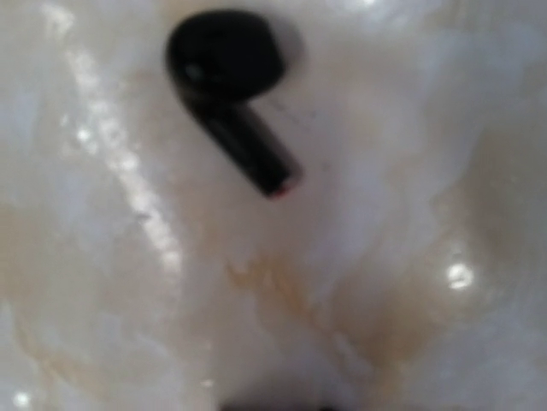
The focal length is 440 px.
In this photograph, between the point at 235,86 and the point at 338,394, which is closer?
the point at 235,86

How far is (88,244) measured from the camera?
0.08 m

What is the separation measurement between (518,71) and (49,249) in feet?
0.31

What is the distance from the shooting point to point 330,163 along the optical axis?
2.93 inches

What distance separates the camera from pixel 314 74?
70 millimetres

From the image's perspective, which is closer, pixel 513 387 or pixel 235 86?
pixel 235 86

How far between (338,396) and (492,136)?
0.06 metres

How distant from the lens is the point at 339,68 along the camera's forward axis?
0.228 feet

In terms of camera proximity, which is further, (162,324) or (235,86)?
(162,324)

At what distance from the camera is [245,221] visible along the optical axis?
7.9 centimetres

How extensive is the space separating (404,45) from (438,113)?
13 millimetres

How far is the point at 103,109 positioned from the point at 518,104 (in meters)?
0.07

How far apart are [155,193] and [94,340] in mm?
38

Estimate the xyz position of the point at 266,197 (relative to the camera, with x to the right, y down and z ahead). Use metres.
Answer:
(-0.001, -0.001, 0.077)

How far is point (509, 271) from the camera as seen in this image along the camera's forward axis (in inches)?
3.09

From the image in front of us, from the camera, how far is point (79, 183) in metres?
0.08

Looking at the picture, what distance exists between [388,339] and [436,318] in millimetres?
10

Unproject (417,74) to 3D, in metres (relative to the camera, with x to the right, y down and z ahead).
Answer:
(0.025, -0.022, 0.069)

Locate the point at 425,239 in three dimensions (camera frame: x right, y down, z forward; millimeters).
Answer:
(29, 6, 78)

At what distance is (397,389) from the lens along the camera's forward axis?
0.291ft

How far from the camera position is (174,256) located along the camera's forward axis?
0.08 m
